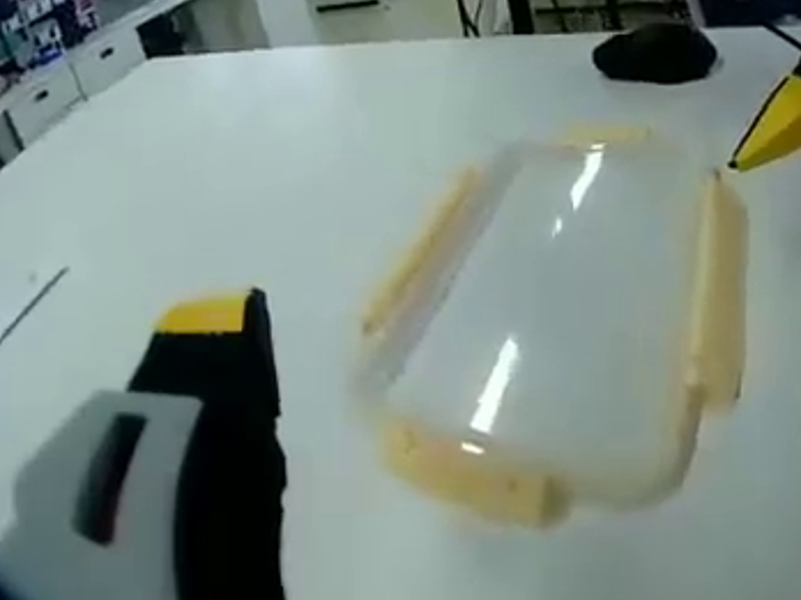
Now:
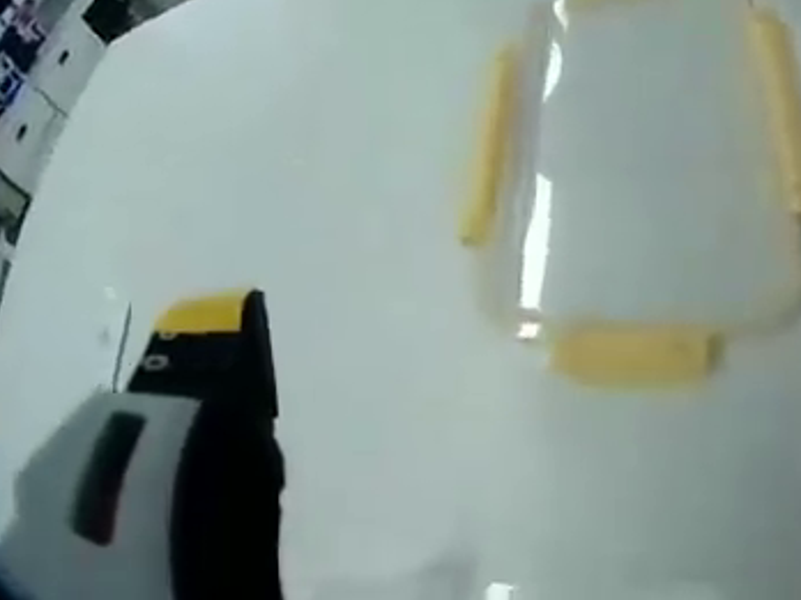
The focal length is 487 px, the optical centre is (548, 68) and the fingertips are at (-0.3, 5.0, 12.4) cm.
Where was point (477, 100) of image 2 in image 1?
[430, 209]
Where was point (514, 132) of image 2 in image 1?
[447, 244]
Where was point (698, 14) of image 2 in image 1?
[659, 183]
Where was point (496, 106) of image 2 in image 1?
[439, 219]
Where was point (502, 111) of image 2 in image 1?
[443, 221]
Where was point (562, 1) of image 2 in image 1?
[538, 144]
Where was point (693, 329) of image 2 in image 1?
[535, 467]
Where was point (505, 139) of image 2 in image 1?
[435, 247]
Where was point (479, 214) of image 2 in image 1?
[385, 304]
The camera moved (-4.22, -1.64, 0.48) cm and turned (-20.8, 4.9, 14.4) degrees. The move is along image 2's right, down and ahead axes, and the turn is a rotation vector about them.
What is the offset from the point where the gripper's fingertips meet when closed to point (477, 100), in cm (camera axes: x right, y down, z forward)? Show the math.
In image 1: (430, 209)
Lens distortion: small
Without the rotation = (430, 209) rotated by (20.8, -4.9, -14.4) degrees = (408, 60)
Disparity in x = 408 - 477 = -69 px
Pixels from centre = 408 - 548 = -140 px
Depth = (focal length * move right - pixels from centre * move ahead) / disparity = (487 * (-4.22) - (-140) * 0.48) / (-69) = (-2055.14 - (-67.2)) / (-69) = -1987.94 / (-69) = 28.8 cm
Right of the camera = (x - centre x) * depth / focal length = (477 - 548) * 28.8 / 487 = -4.2 cm
Down from the camera = (y - centre y) * depth / focal length = (100 - 68) * 28.8 / 487 = 1.9 cm
From the fingertips = (right, down, depth) - fingertips = (-4.2, 1.9, 28.8) - (-0.3, 5.0, 12.4) = (-3.9, -3.1, 16.4) cm
Between the fingers? no
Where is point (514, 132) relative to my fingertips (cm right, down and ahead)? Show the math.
In image 1: (447, 244)
Lens distortion: small
Without the rotation = (447, 244) rotated by (20.8, -4.9, -14.4) degrees = (435, 86)
Disparity in x = 435 - 514 = -79 px
Pixels from centre = 435 - 548 = -113 px
Depth = (focal length * move right - pixels from centre * move ahead) / disparity = (487 * (-4.22) - (-113) * 0.48) / (-79) = (-2055.14 - (-54.24)) / (-79) = -2000.9 / (-79) = 25.3 cm
Right of the camera = (x - centre x) * depth / focal length = (514 - 548) * 25.3 / 487 = -1.8 cm
Down from the camera = (y - centre y) * depth / focal length = (132 - 68) * 25.3 / 487 = 3.3 cm
From the fingertips = (right, down, depth) - fingertips = (-1.8, 3.3, 25.3) - (-0.3, 5.0, 12.4) = (-1.5, -1.7, 12.9) cm
Between the fingers? no
